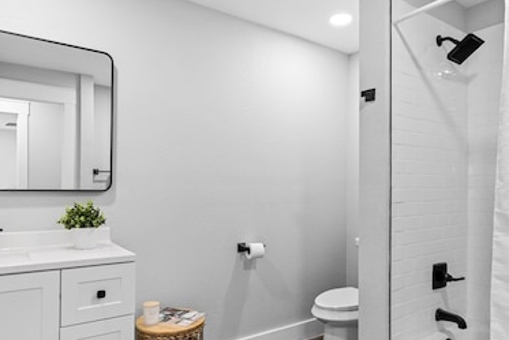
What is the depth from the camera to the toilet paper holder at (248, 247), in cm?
277.3
